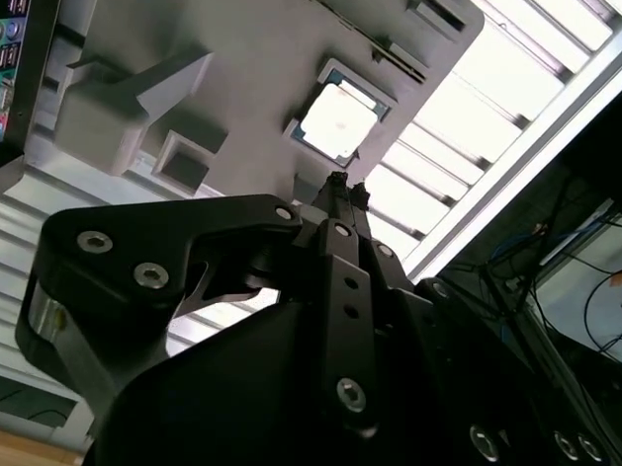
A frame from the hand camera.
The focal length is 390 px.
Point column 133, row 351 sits 2.8 in from the camera.
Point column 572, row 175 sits 46.9 in from the camera.
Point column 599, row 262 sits 48.0 in from the camera.
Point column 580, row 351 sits 60.8 in from the camera.
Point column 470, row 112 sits 11.3 in from the camera.
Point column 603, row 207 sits 39.1 in from the camera.
